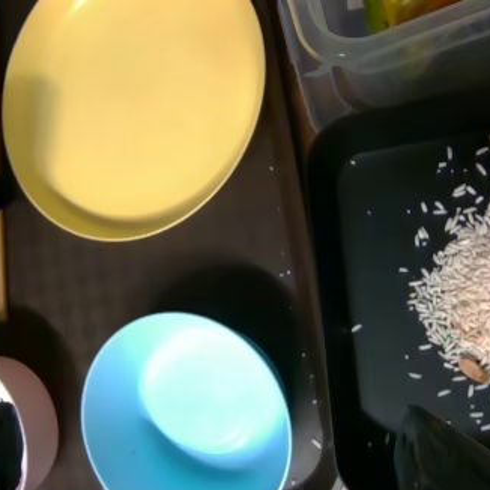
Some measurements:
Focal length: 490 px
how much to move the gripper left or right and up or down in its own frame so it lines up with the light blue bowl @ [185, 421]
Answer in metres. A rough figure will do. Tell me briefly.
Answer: Move 0.01 m to the left and 0.14 m down.
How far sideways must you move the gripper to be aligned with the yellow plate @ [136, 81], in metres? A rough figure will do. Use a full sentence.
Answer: The sideways correction needed to align the end effector with the yellow plate @ [136, 81] is 0.04 m to the left.
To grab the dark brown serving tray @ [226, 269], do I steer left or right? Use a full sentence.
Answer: Compared with the jaws, the dark brown serving tray @ [226, 269] is off to the right.
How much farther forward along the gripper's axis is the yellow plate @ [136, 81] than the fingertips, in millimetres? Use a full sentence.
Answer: Moving straight along its axis, the tool tip reaches the level of the yellow plate @ [136, 81] after 262 mm.
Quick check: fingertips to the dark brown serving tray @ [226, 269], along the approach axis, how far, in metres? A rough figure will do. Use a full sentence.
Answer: The approach-axis offset between the TCP and the dark brown serving tray @ [226, 269] is 0.19 m.
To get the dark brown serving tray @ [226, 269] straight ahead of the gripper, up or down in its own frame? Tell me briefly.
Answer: You'd move down.
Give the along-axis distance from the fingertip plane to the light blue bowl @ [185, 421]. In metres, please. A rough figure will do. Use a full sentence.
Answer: Along the gripper's pointing direction, the light blue bowl @ [185, 421] lies ahead of the fingertips by 0.16 m.
